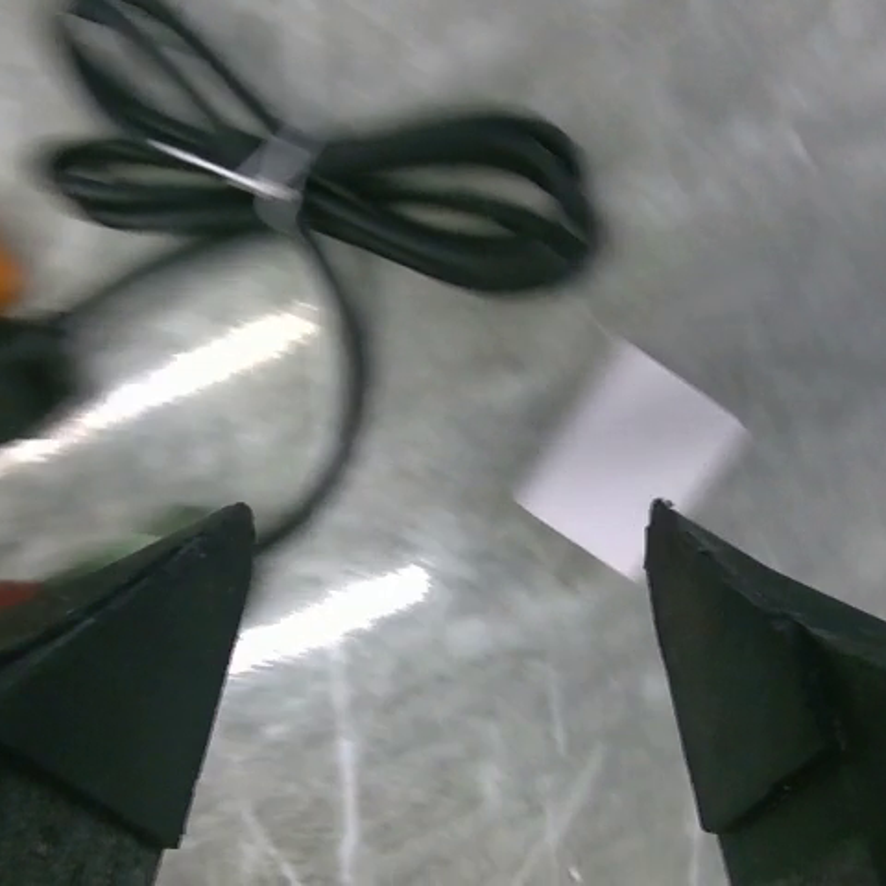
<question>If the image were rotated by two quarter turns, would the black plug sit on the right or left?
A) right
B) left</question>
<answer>A)</answer>
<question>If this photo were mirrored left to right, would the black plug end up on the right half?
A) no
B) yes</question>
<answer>B)</answer>
